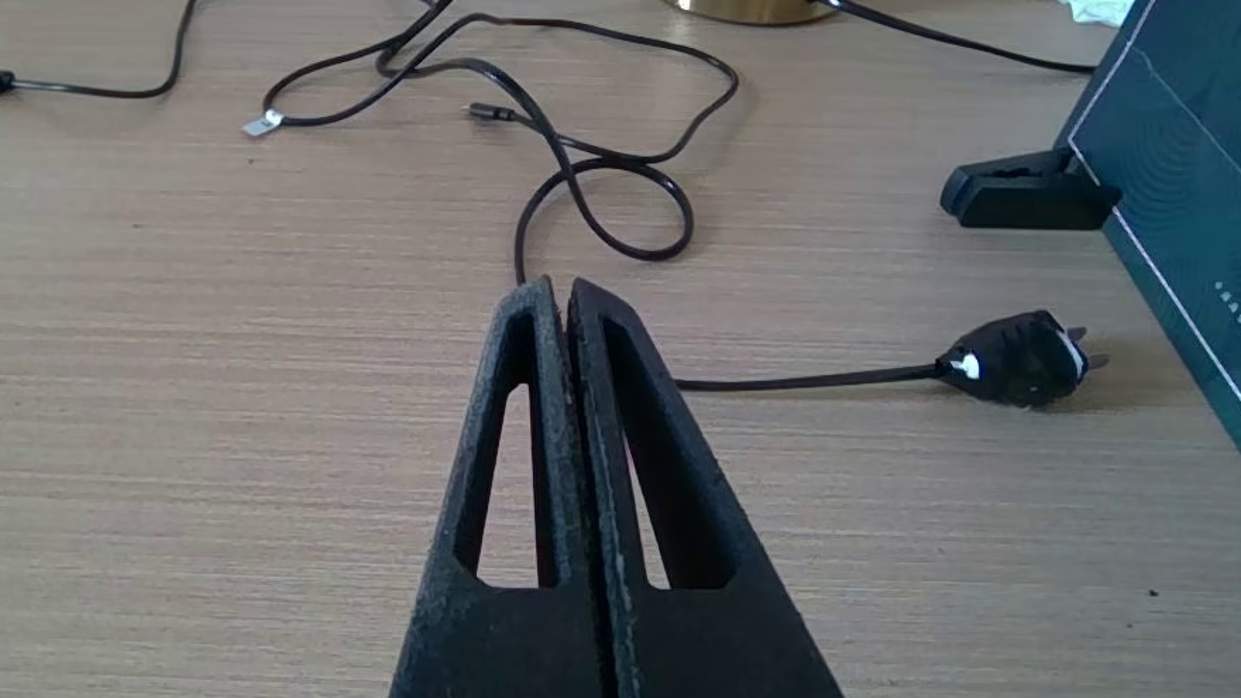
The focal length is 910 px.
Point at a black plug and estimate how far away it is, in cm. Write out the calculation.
Position in the image: (1018, 363)
Edges: (947, 382), (1080, 347)
Size in pixels = sqrt((1080 - 947)**2 + (382 - 347)**2) = 138 px
Actual size ~ 4.6 cm
Distance = focal length * actual size / size in pixels = 910 * 4.6 / 138 = 30.3 cm
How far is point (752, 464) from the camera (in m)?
0.292
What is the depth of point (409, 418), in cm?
30.0
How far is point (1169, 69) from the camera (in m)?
0.339
